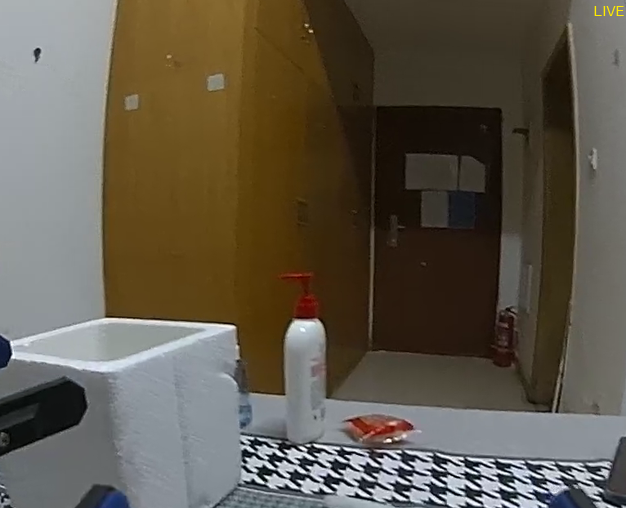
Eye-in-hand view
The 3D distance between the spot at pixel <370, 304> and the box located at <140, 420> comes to 3.88 meters.
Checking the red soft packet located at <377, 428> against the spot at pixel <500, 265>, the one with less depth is the red soft packet located at <377, 428>.
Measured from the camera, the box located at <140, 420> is 0.32 meters away.
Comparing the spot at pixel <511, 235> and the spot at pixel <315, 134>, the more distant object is the spot at pixel <511, 235>.
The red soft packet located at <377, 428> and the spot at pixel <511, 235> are 3.60 meters apart.
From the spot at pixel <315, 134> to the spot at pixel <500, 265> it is 2.09 meters.
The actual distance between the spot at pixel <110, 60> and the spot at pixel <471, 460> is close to 1.95 meters.
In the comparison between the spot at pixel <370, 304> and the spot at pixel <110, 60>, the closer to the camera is the spot at pixel <110, 60>.
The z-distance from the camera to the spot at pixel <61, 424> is 0.16 meters.
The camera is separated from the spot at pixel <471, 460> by 0.51 meters.
